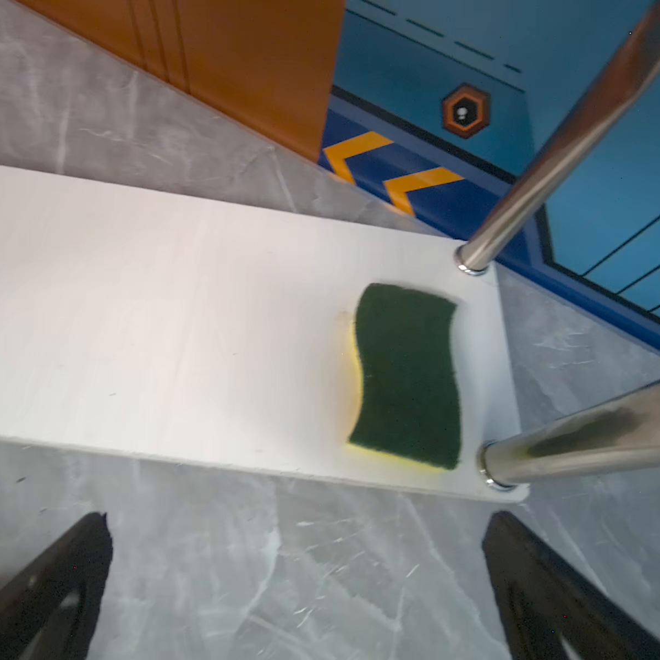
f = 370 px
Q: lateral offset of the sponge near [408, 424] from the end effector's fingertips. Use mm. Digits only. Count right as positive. 63
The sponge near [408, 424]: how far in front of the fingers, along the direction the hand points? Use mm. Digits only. 118
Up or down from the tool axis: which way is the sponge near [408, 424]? down
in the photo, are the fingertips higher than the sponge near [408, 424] no
